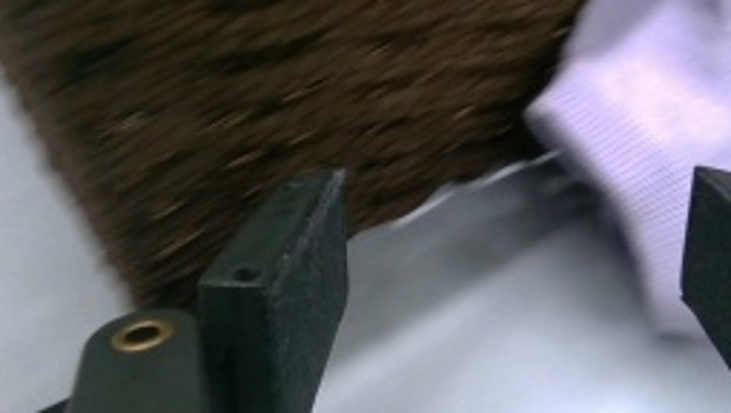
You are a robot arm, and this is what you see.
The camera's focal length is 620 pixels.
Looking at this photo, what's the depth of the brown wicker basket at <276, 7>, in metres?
about 0.113 metres
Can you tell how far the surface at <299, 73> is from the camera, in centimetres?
about 12.5 centimetres
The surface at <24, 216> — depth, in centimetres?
about 18.1 centimetres
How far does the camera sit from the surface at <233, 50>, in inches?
about 4.5 inches
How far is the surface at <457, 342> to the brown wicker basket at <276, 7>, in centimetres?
about 9.2 centimetres
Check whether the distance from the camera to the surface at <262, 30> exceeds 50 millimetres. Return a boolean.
true
